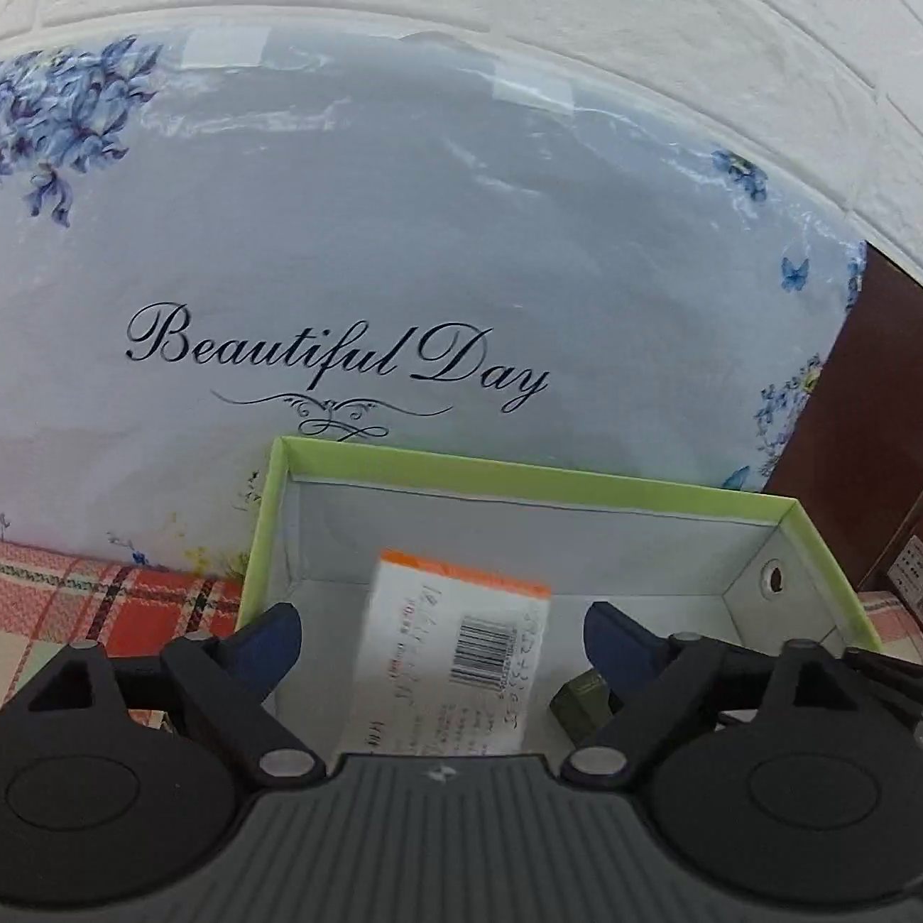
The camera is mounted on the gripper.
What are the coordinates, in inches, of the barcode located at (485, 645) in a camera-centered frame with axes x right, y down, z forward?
(0.5, 1.7, 5.4)
